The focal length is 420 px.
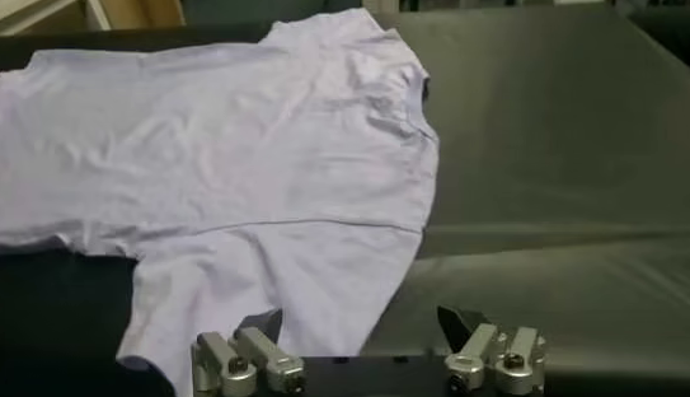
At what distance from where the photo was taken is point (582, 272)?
0.843 feet

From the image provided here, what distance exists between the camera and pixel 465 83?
0.439 metres

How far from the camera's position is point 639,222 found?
0.285 m

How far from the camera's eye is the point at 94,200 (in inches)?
12.96

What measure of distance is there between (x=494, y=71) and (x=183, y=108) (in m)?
0.329

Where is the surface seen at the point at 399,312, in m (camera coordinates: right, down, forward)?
(0.032, 0.067, 0.245)

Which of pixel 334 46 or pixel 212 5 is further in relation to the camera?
pixel 212 5

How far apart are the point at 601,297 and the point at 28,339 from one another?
348 millimetres

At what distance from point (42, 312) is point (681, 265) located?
405mm

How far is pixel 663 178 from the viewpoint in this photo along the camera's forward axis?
0.315 m

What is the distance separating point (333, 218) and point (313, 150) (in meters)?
0.087

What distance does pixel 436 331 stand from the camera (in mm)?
234

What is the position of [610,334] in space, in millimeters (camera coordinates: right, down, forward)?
(147, 75, 227)

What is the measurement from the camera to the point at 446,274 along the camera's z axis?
263mm

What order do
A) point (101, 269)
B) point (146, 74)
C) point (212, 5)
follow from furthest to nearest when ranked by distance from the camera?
point (212, 5), point (146, 74), point (101, 269)

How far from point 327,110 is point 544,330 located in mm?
277

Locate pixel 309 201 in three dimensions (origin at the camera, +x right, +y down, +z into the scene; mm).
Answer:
(-27, 3, 316)

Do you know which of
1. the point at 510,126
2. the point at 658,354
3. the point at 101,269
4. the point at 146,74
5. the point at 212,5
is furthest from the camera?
the point at 212,5

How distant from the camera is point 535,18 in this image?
1.810ft

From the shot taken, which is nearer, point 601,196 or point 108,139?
point 601,196

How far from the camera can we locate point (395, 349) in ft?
0.750

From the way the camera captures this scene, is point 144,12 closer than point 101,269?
No

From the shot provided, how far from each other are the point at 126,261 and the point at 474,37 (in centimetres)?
45.8
